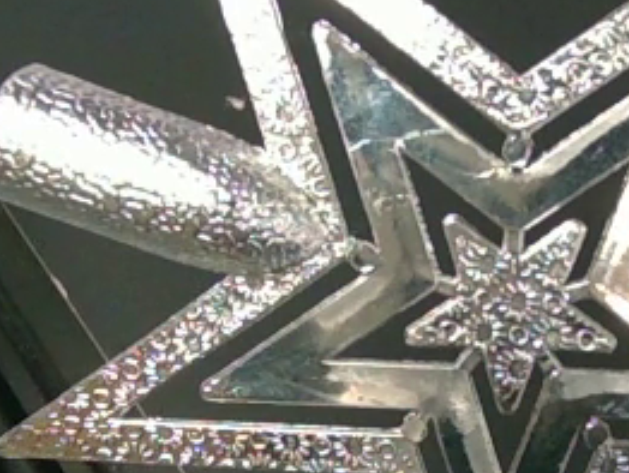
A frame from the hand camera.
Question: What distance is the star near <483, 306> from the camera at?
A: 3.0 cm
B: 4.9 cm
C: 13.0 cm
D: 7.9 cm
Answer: D

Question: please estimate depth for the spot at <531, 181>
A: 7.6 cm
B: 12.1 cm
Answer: A

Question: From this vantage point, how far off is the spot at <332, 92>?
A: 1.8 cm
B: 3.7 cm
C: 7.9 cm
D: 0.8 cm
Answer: C

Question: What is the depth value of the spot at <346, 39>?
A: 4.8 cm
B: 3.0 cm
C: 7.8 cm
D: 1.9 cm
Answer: C

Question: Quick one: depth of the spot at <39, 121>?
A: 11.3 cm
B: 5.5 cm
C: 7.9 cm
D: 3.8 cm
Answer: C

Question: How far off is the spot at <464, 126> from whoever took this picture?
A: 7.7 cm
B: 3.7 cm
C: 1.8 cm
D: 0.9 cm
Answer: A

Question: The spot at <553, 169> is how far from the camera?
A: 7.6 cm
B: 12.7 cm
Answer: A

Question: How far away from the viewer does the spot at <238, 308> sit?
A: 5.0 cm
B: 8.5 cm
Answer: B

